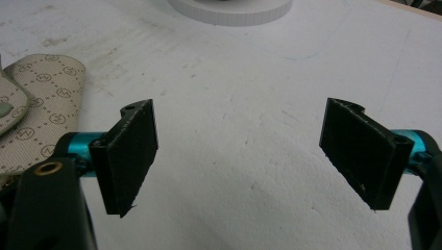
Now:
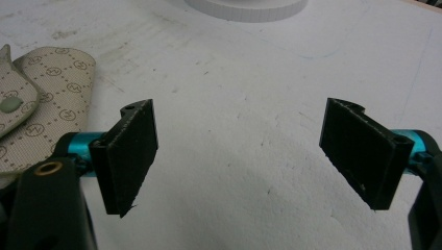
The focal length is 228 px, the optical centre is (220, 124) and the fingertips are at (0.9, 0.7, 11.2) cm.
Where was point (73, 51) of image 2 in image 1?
[62, 58]
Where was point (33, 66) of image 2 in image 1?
[24, 72]
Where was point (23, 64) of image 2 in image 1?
[14, 71]
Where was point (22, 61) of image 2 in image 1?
[13, 69]
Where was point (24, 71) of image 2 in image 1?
[14, 78]
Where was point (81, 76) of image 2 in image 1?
[71, 81]
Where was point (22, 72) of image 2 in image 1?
[12, 79]
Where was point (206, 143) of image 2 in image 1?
[193, 142]
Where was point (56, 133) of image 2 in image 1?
[46, 136]
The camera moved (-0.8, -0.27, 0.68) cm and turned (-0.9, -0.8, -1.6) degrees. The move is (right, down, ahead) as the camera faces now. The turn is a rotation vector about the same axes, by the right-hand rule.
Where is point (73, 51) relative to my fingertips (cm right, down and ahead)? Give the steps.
In image 1: (62, 58)
Lens distortion: small
Without the rotation = (62, 58) rotated by (0.9, 0.8, 1.6) degrees = (68, 50)
Disparity in x = 68 − 73 = -5 px, too small to triangulate
Depth ≈ 16.8 cm
Right of the camera ≈ -11.0 cm
Down from the camera ≈ -5.5 cm
From the fingertips = (right, down, depth) − fingertips = (-11.0, -5.5, 16.8) − (0.9, 0.7, 11.2) = (-11.9, -6.2, 5.6) cm
Is that point where the fingertips would close? no
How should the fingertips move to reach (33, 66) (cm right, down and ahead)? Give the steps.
In image 1: (24, 72)
Lens distortion: small
Without the rotation = (24, 72) rotated by (0.9, 0.8, 1.6) degrees = (30, 63)
Disparity in x = 30 − 33 = -3 px, too small to triangulate
Depth ≈ 15.0 cm
Right of the camera ≈ -12.5 cm
Down from the camera ≈ -3.9 cm
From the fingertips = (right, down, depth) − fingertips = (-12.5, -3.9, 15.0) − (0.9, 0.7, 11.2) = (-13.4, -4.6, 3.8) cm
Is that point where the fingertips would close? no
